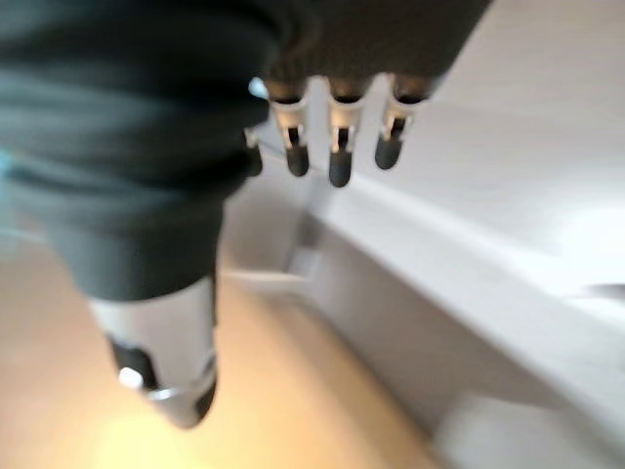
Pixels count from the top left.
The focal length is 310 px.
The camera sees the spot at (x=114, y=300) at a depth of 11.5 cm.
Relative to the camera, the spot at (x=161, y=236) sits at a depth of 9.9 cm.
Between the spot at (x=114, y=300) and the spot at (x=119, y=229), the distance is 4.2 cm.
